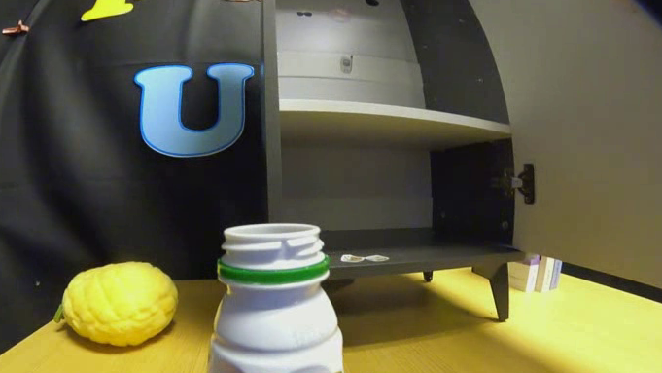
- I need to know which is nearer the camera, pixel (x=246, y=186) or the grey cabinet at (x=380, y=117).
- the grey cabinet at (x=380, y=117)
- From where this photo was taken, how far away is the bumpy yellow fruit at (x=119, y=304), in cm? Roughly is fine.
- 28 centimetres
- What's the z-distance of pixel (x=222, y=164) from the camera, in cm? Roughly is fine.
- 69 centimetres
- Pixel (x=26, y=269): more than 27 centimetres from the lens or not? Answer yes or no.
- yes
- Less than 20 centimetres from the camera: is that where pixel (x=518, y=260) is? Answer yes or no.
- no
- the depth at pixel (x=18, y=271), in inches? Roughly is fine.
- 18 inches
